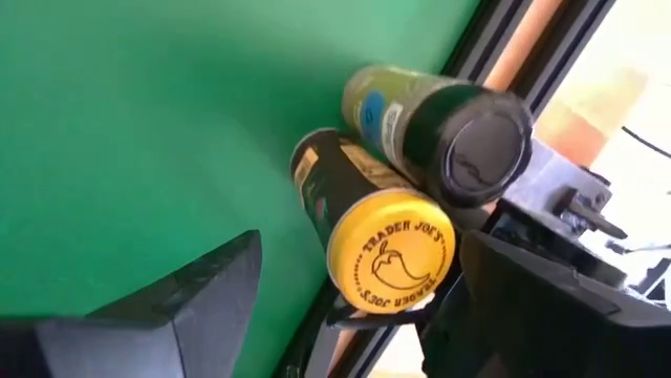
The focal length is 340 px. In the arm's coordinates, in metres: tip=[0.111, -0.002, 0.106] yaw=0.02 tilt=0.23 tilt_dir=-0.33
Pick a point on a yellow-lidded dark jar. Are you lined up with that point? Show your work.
Yellow-lidded dark jar: at (377, 247)
Spot straight below the gripper: (365, 245)
Gap right in the picture ~ 0.005 m
Gap up in the picture ~ -0.001 m
Picture right, in the arm's axes = (cos(yaw), sin(yaw)) = (cos(0.02), sin(0.02)) = (1.000, 0.020)
Picture up, in the arm's axes = (-sin(yaw), cos(yaw)) = (-0.020, 1.000)
Move = gap right * picture right + gap up * picture up = 0.005 * (1.000, 0.020) + (-0.001) * (-0.020, 1.000) = (0.005, -0.001) m
Goal = tip + move = (0.111, -0.002) + (0.005, -0.001) = (0.116, -0.003) m
Distance to move = sqrt(0.005**2 + (-0.001)**2) = 0.005 m
Lined up (within 0.02 m)? 0.005 < 0.02, so yes
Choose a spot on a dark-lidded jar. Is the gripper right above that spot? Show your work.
Dark-lidded jar: at (446, 126)
Spot straight below the gripper: (365, 245)
Gap right in the picture ~ 0.033 m
Gap up in the picture ~ 0.033 m
Picture right, in the arm's axes = (cos(yaw), sin(yaw)) = (cos(0.02), sin(0.02)) = (1.000, 0.020)
Picture up, in the arm's axes = (-sin(yaw), cos(yaw)) = (-0.020, 1.000)
Move = gap right * picture right + gap up * picture up = 0.033 * (1.000, 0.020) + 0.033 * (-0.020, 1.000) = (0.032, 0.034) m
Goal = tip + move = (0.111, -0.002) + (0.032, 0.034) = (0.143, 0.032) m
Distance to move = sqrt(0.032**2 + 0.034**2) = 0.047 m
Lined up (within 0.02 m)? 0.047 >= 0.02, so no
